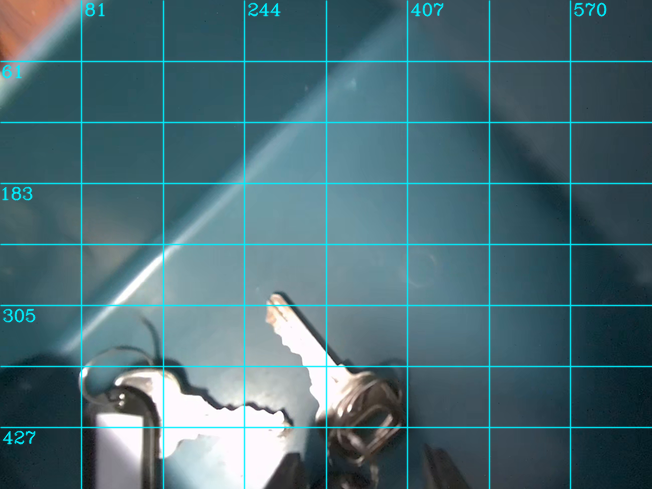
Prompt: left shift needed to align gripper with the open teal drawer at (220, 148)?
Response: yes

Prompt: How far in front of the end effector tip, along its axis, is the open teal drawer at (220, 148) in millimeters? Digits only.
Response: 39

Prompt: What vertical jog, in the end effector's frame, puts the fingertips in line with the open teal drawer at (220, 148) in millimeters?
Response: 76 up

